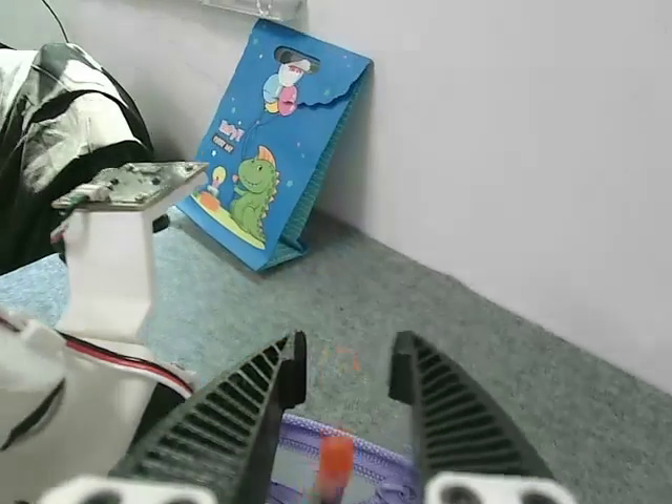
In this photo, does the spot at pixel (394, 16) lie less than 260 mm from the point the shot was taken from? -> nope
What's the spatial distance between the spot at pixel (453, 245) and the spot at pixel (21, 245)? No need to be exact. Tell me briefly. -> Somewhere around 707 mm.
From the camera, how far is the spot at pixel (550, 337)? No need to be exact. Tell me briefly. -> Estimated at 480 mm.
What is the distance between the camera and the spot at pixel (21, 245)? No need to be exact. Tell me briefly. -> Approximately 789 mm.
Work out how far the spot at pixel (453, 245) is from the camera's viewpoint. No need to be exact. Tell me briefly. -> Roughly 539 mm.
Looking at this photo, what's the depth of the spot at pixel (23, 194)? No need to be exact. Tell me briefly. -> The camera is 757 mm from the spot at pixel (23, 194).
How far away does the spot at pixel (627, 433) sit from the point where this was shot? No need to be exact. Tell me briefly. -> I'd estimate 397 mm.
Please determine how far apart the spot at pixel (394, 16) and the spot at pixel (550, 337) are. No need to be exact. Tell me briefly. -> I'd say 366 mm.
